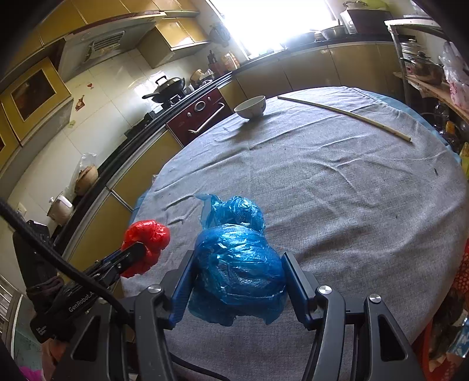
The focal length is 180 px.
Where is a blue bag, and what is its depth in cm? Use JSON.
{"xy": [240, 279], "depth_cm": 9.5}
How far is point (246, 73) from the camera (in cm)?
124.2
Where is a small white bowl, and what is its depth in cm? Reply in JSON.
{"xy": [253, 107], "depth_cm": 50.2}
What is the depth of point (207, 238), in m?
0.113
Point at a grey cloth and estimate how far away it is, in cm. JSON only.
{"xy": [368, 208], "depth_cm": 18.1}
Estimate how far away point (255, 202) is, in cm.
29.2
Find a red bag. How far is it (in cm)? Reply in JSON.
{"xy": [154, 234], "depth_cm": 19.2}
